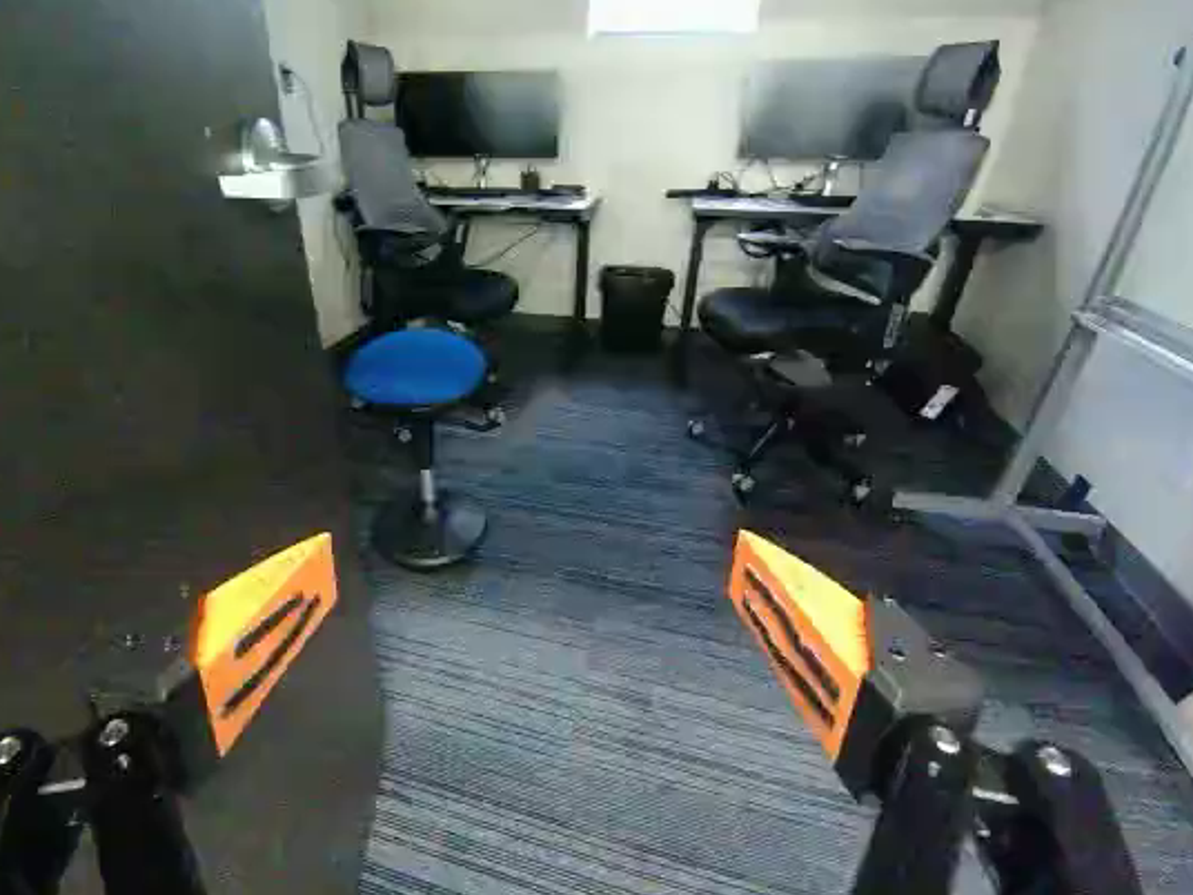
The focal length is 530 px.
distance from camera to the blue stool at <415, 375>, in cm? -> 116.9 cm.
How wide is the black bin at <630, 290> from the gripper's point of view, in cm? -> 30.6 cm.
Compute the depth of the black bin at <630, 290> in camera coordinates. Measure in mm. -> 2584 mm.
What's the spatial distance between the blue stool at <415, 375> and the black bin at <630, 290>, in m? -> 1.704 m.
